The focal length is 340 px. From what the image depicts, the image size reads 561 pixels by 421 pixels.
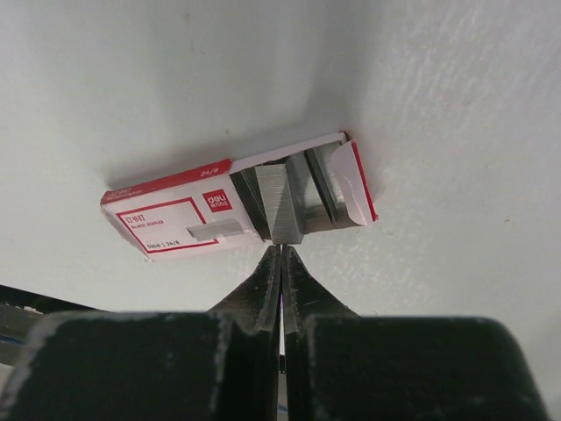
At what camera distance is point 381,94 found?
0.115 metres

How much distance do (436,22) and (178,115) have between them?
94 mm

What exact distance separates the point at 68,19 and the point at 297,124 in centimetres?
8.7

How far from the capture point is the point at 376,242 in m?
0.159

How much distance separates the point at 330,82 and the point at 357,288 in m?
0.112

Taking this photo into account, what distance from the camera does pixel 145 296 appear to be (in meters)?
0.224

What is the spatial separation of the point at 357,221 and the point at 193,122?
0.077 m

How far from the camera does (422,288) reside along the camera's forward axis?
0.175 meters

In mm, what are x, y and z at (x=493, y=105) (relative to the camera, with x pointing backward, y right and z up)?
(-111, 68, 35)

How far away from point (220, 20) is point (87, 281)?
0.630ft

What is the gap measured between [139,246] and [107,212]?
2.3cm

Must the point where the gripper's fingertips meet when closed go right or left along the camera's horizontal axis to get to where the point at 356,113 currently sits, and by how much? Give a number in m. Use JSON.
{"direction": "right", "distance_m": 0.027}

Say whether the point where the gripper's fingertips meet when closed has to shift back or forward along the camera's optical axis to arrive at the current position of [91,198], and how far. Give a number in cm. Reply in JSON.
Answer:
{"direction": "forward", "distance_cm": 2.3}

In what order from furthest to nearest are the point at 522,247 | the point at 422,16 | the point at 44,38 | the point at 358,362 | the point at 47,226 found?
the point at 47,226, the point at 522,247, the point at 44,38, the point at 422,16, the point at 358,362

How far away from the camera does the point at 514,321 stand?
0.590 feet

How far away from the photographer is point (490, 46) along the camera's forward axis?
10.1 cm

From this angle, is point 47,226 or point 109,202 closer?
point 109,202

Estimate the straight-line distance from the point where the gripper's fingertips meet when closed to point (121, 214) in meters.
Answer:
0.075

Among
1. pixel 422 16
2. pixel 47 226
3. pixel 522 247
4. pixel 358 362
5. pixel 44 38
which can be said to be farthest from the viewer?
pixel 47 226

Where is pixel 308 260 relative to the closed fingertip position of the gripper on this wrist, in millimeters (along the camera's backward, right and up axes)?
(-26, 13, -8)

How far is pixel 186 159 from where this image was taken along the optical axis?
146 millimetres

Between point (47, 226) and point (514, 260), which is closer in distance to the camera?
point (514, 260)

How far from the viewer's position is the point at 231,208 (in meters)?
0.147

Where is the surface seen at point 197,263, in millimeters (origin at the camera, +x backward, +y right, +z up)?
(-192, -49, -28)

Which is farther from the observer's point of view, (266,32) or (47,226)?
(47,226)

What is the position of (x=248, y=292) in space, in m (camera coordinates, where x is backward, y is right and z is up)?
(-0.091, -0.010, -0.021)

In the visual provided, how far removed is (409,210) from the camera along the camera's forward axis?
0.473 feet
